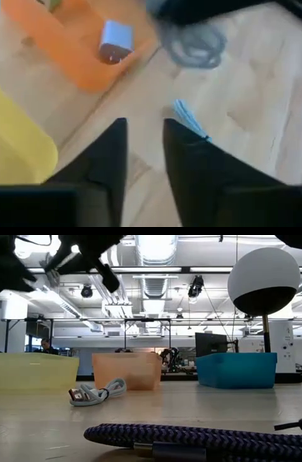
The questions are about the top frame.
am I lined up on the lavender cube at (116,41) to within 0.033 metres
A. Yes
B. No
A
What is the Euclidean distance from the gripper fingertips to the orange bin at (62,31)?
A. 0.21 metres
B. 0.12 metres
A
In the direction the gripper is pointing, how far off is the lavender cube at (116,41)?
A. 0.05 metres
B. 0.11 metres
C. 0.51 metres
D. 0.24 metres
D
